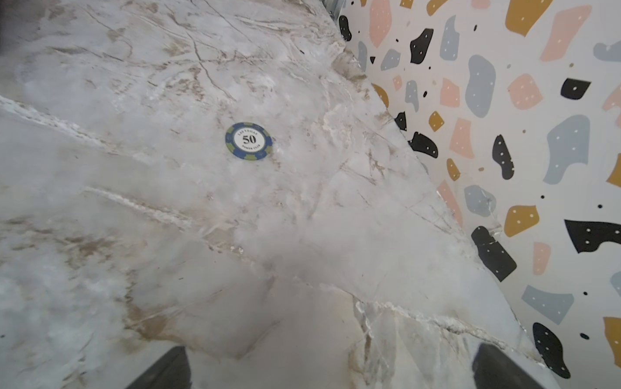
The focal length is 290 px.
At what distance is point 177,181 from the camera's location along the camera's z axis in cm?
22.8

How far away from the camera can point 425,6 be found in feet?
1.17

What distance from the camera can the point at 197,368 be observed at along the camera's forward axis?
0.17 meters

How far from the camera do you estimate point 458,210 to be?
1.147ft

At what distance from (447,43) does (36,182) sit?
39.5 centimetres

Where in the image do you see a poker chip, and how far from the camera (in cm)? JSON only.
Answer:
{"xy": [248, 141], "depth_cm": 26.7}

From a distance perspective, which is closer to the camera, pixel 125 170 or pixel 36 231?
pixel 36 231

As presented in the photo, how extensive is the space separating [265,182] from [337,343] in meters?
0.13

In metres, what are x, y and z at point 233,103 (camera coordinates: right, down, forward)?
(-0.072, -0.081, 0.288)

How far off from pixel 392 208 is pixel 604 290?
19.2 cm

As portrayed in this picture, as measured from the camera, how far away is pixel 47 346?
0.526 feet

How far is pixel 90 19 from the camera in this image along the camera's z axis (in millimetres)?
291

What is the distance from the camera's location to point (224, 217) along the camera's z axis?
223 mm

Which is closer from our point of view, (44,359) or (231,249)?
(44,359)

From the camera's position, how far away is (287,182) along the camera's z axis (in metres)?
0.26

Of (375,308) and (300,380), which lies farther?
(375,308)

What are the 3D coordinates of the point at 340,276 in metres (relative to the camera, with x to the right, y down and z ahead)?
(0.024, 0.058, 0.223)

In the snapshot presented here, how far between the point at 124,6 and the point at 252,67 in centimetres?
13.4
